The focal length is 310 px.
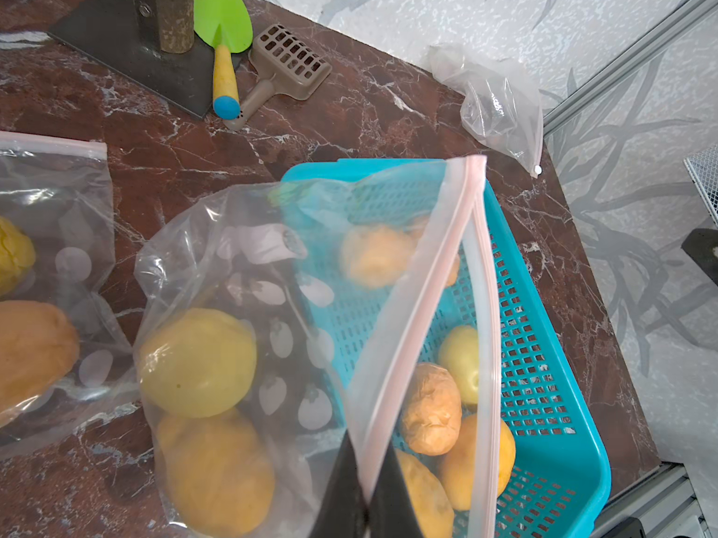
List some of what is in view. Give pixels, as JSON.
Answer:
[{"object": "clear zipper bag", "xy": [238, 277]}]

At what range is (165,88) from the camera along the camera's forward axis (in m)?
0.33

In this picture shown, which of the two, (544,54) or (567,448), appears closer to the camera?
(567,448)

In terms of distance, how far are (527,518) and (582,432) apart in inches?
3.90

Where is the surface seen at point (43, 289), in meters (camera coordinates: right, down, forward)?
(-0.236, 0.014, 0.241)

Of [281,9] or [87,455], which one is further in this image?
[281,9]

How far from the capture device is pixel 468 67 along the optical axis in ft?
1.67

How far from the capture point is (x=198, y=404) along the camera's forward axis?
19.3 cm

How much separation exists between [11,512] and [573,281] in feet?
2.48

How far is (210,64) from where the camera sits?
0.37m

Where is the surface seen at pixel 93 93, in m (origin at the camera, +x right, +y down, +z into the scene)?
(-0.252, -0.157, 0.303)

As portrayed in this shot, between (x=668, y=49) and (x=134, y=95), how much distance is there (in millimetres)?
913

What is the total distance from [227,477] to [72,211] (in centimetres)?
23.1

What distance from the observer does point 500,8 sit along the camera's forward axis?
53.2 centimetres

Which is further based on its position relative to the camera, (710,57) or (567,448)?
(710,57)

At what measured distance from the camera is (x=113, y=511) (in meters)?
0.22

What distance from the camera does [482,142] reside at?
55.5 cm

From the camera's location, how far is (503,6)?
1.742 ft
